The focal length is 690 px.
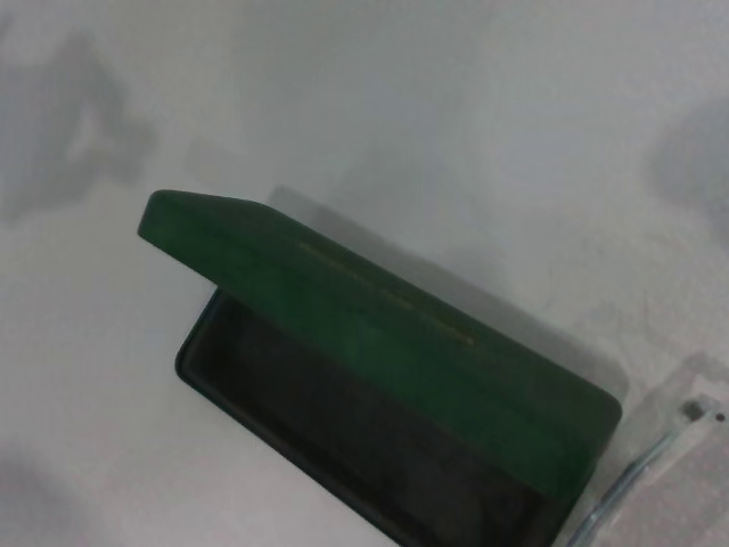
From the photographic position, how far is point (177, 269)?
316 millimetres

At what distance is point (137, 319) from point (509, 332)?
16.9 centimetres

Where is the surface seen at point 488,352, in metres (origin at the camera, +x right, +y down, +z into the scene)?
(0.036, 0.024, 0.213)

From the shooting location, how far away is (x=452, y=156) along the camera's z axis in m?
0.28

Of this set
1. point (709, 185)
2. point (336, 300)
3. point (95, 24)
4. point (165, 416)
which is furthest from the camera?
point (95, 24)

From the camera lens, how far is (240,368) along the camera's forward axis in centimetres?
28.6

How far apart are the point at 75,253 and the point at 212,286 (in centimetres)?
8.2

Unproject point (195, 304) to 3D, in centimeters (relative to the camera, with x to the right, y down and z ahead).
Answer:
(-7.9, 1.3, 30.8)

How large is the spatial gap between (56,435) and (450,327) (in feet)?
0.67

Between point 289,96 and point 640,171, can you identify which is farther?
point 289,96

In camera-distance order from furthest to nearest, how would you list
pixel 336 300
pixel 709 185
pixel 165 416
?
pixel 165 416
pixel 709 185
pixel 336 300

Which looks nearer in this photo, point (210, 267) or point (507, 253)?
point (210, 267)

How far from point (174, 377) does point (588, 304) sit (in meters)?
0.18

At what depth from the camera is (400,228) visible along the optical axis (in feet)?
0.93

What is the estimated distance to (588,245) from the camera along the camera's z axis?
0.26 meters

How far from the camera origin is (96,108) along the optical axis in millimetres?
356

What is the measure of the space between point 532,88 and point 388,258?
0.09m

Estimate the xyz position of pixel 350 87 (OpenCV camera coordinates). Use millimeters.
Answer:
(-10, -84, 307)

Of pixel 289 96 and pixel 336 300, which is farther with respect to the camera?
pixel 289 96

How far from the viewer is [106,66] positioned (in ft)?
1.18

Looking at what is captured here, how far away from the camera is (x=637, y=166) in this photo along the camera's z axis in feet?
0.84

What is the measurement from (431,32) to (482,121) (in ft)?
0.17

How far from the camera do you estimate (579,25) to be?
0.911ft
